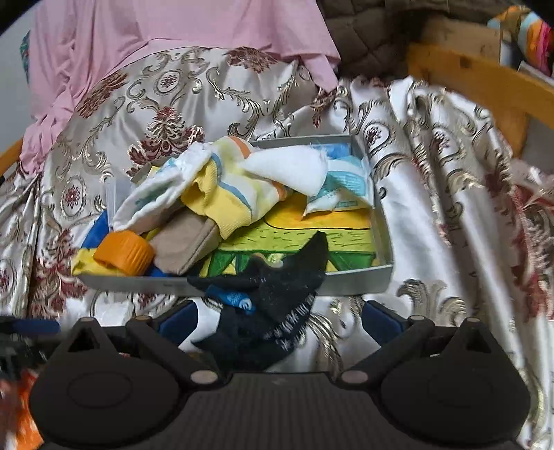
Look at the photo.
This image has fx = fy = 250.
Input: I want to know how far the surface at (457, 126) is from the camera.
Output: around 0.241m
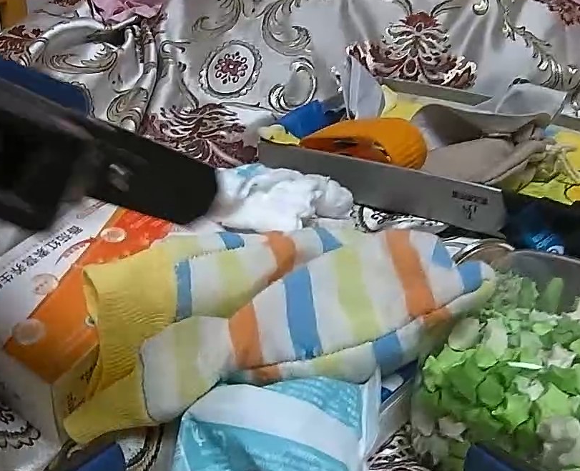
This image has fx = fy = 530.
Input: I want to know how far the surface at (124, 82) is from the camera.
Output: around 0.514m
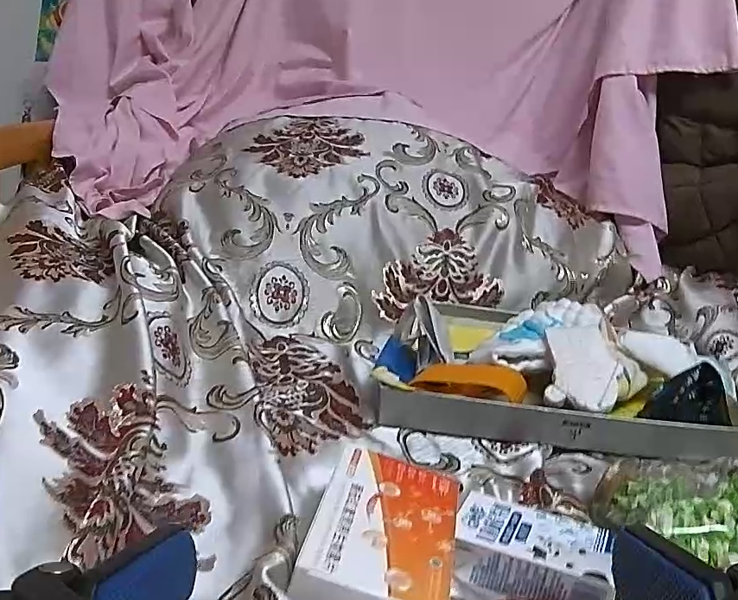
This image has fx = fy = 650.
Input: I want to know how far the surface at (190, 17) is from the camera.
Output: around 1.116m
